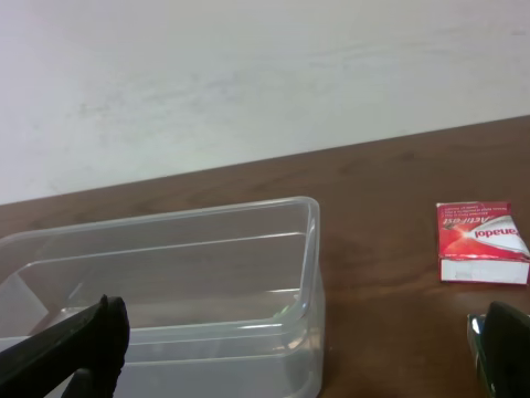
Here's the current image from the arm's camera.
how much do we shift the wrist sideways to center the fingers on the red-and-white box seen at [483, 252]
Don't use digits.
Answer:
Right by one hundred forty-six millimetres.
For alignment with the container seen at [211, 270], what lateral step should the arm take? Don't use digits.
Answer:
Left by eighty-eight millimetres.
how far in front of the tool tip is the red-and-white box seen at [483, 252], along the approach
Don't use digits.
Answer:
One hundred seventy-eight millimetres.
How far does the hand have to reach forward to get level with the container seen at [211, 270]? Don't use digits.
Answer:
Two hundred three millimetres.
